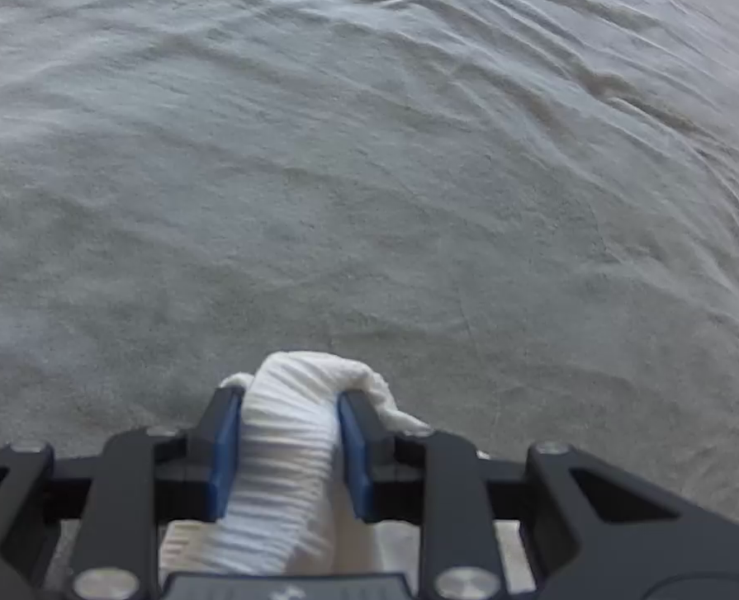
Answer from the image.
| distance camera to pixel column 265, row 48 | 278 millimetres |
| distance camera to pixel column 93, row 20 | 256 millimetres |
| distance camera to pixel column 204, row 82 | 250 millimetres |
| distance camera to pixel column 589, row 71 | 374 millimetres |
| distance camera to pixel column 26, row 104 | 211 millimetres |
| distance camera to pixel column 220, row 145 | 230 millimetres |
